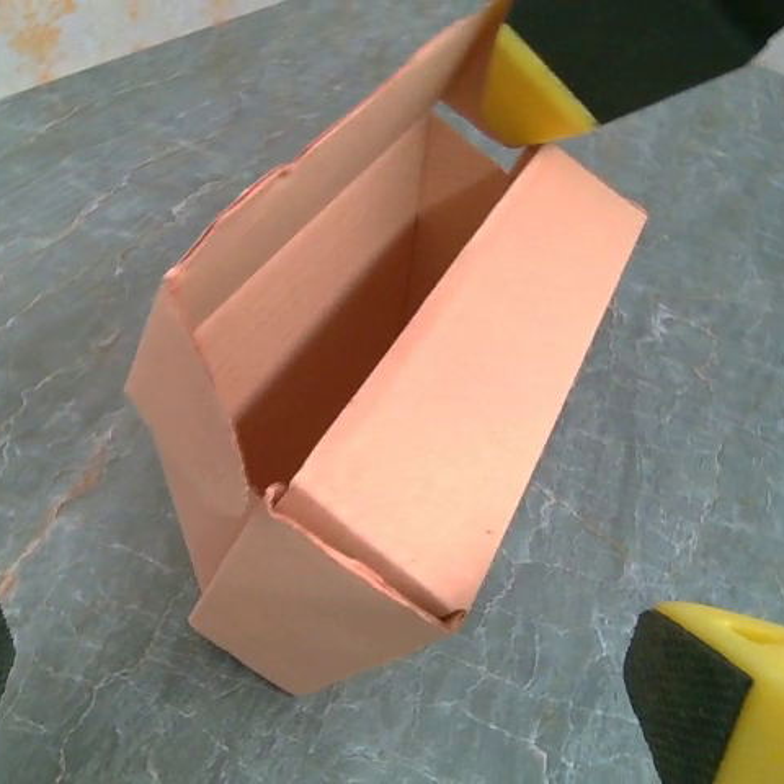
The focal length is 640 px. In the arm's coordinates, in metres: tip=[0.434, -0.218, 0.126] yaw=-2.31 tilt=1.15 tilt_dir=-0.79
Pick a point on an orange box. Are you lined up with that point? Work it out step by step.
Orange box: at (369, 410)
Going straight down, the gripper lands at: (279, 773)
Offset right in the image: about 0.011 m
Offset up in the image: about 0.045 m
Image right, in the arm's axes = (cos(yaw), sin(yaw)) = (cos(-2.31), sin(-2.31)) = (-0.674, -0.739)
Image up, in the arm's axes = (-sin(yaw), cos(yaw)) = (0.739, -0.674)
Move = offset right * image right + offset up * image up = 0.011 * (-0.674, -0.739) + 0.045 * (0.739, -0.674) = (0.026, -0.038) m
Target = tip + move = (0.434, -0.218) + (0.026, -0.038) = (0.460, -0.256) m
Length of the move = sqrt(0.026^2 + (-0.038)^2) = 0.046 m
Lined up (within 0.02 m)? 0.046 >= 0.02, so no
